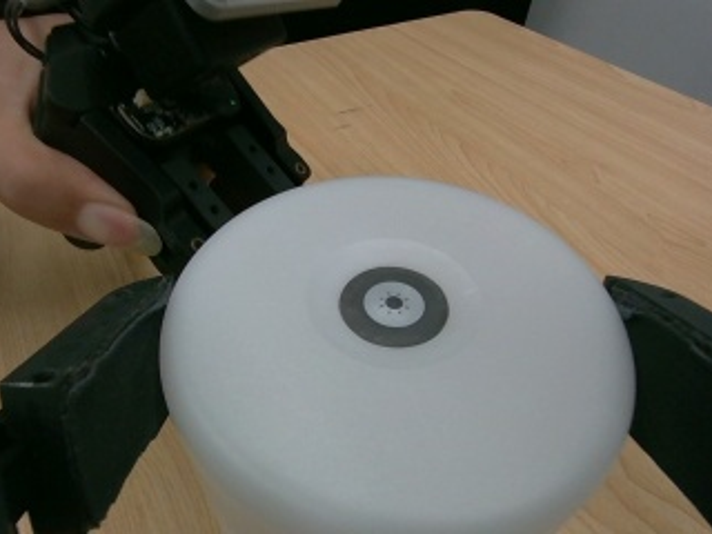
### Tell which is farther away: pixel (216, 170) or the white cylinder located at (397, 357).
Pixel (216, 170)

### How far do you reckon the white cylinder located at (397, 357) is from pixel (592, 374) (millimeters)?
Approximately 28 millimeters

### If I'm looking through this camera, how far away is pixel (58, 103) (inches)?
Approximately 5.2 inches

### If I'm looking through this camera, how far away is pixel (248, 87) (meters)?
Approximately 0.180 meters

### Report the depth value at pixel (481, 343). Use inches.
Approximately 2.8 inches

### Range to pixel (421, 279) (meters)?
Approximately 0.080 meters

